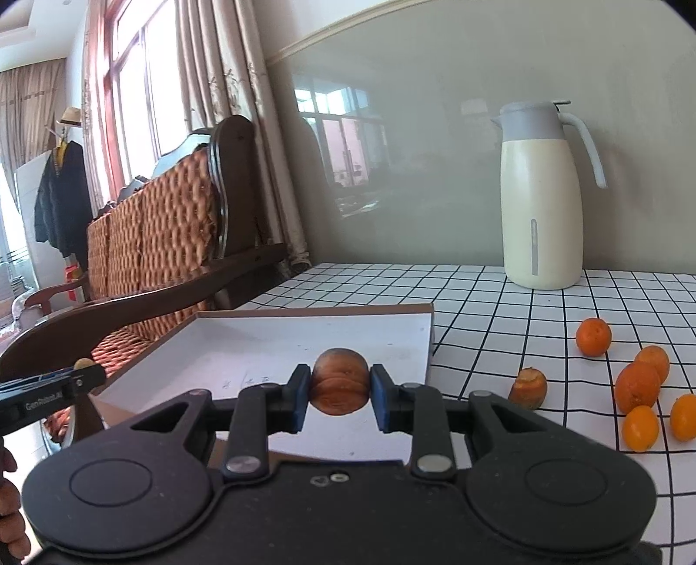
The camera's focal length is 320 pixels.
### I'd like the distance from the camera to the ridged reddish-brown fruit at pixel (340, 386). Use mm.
121 mm.

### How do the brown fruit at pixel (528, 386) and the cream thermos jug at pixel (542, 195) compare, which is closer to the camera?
The brown fruit.

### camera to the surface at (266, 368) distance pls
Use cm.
35.3 cm.

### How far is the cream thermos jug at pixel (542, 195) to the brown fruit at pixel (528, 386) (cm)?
28.1 cm.

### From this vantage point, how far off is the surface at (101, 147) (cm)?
139.2 cm.

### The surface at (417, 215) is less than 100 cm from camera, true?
Yes.

